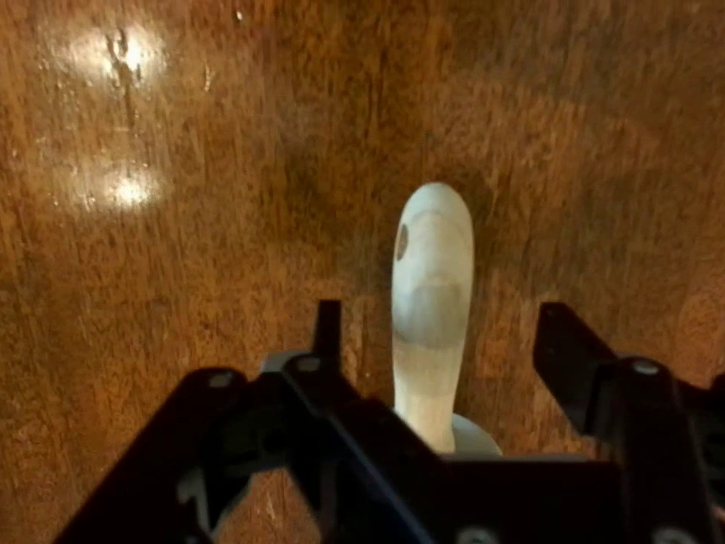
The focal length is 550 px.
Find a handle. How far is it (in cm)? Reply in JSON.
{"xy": [434, 235], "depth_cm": 14.7}
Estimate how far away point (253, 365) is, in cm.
20.5
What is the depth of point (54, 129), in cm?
17.1
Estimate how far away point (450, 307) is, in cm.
15.3
